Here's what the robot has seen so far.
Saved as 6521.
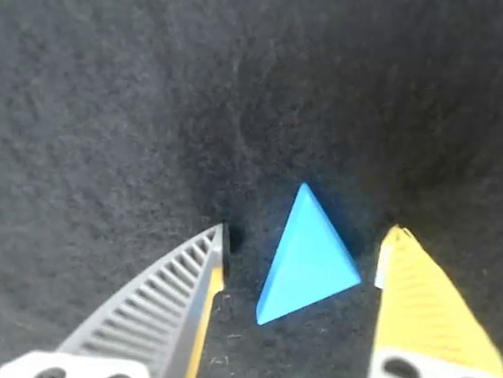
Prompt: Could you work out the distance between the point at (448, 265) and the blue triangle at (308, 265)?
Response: 0.038 m

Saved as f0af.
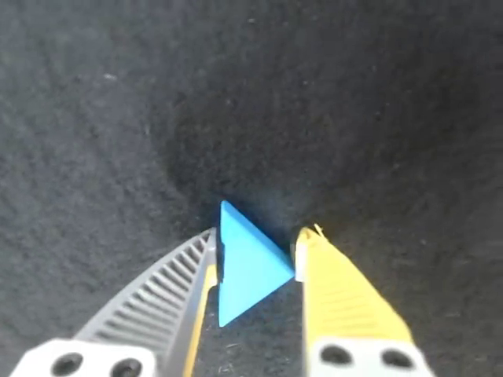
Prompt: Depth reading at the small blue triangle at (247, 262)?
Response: 0.097 m

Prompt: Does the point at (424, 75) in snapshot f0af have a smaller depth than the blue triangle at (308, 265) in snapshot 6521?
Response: Yes

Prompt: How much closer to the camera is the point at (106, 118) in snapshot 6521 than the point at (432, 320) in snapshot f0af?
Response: 0.029 m

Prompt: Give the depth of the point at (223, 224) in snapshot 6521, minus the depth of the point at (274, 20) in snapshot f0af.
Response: 0.026 m

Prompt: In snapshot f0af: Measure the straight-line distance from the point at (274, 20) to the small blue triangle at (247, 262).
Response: 0.060 m

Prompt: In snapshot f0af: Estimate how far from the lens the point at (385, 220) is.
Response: 0.097 m

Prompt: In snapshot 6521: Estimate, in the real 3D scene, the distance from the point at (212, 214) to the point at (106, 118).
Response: 0.033 m

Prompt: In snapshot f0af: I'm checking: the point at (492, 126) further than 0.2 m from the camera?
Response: No

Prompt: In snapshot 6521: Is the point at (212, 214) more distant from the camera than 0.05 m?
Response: Yes

